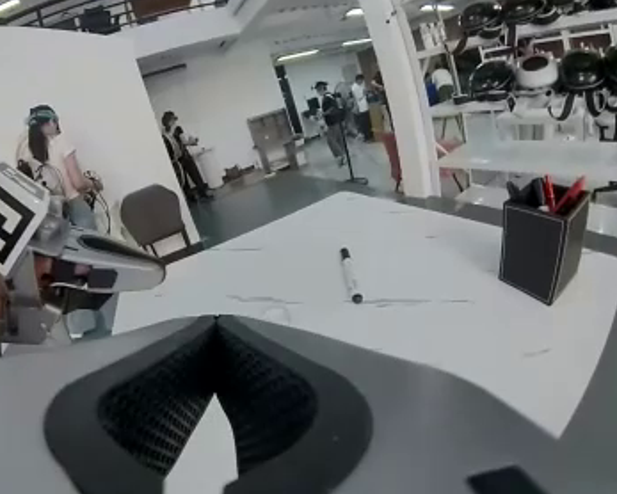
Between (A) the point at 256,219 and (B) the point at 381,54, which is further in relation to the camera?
(A) the point at 256,219

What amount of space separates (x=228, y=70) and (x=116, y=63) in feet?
9.164

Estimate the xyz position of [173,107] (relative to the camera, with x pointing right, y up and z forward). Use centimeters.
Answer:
(-210.6, 225.3, 356.1)

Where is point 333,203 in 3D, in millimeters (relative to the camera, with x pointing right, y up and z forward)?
(74, 124, 794)

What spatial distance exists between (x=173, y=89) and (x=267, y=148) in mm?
1931

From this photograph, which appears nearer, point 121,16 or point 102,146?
point 102,146

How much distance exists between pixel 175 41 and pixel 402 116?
3105 mm

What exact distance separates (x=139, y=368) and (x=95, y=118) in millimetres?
2353

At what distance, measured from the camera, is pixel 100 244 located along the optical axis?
215 mm

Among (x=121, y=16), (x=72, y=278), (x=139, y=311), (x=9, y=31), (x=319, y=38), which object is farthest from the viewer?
(x=319, y=38)

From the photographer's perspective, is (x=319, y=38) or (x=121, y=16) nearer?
(x=121, y=16)

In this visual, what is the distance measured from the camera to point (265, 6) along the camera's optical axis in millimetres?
2572

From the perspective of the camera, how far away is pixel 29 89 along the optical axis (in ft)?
3.506

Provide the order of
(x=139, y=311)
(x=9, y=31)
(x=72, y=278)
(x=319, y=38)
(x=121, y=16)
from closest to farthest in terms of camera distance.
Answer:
(x=72, y=278), (x=139, y=311), (x=9, y=31), (x=121, y=16), (x=319, y=38)

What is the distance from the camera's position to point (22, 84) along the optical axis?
1015mm

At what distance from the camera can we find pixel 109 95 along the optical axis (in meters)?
1.498

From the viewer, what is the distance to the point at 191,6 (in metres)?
2.755

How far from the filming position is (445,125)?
139.39 inches

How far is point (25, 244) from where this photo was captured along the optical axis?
0.129 metres

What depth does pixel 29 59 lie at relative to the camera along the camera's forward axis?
98.0 cm

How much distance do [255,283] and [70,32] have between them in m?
2.510

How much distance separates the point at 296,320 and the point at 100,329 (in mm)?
1878

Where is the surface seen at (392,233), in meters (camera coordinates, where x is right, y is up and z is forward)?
(0.172, 0.024, 0.576)
